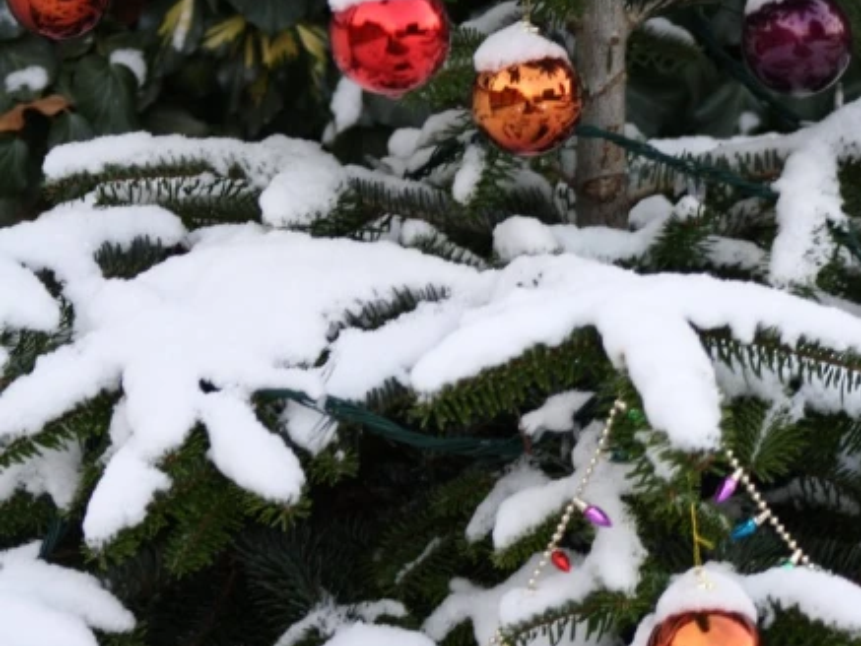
1. What width must the gripper clear to close on the orange ornament ball at (x=525, y=93)?
A. 0.30 m
B. 0.10 m
C. 0.06 m
D. 0.17 m
C.
